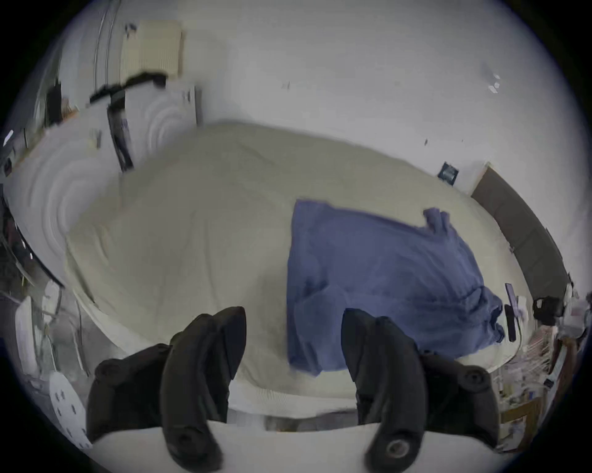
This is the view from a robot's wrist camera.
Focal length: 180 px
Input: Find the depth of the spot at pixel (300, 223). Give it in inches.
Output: Looks like 14.9 inches.
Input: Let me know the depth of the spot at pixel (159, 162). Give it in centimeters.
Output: 50.7 centimeters, roughly.
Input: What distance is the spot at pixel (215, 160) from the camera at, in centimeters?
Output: Approximately 52.5 centimeters.
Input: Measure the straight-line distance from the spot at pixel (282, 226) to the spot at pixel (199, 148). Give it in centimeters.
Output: Roughly 55.2 centimeters.
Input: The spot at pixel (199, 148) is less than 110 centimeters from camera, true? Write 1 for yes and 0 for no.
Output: 1
